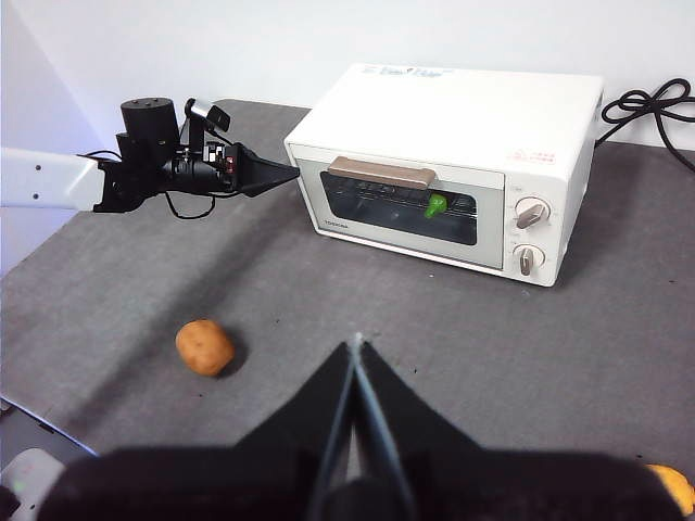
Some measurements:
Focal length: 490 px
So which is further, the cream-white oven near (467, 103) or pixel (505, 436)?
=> The cream-white oven near (467, 103).
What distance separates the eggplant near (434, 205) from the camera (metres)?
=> 0.616 m.
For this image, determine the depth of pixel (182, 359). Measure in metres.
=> 0.685 m.
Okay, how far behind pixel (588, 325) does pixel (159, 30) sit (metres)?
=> 0.546 m.
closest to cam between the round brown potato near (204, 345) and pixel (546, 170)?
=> Pixel (546, 170).
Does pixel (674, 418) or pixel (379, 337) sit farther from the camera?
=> Pixel (379, 337).
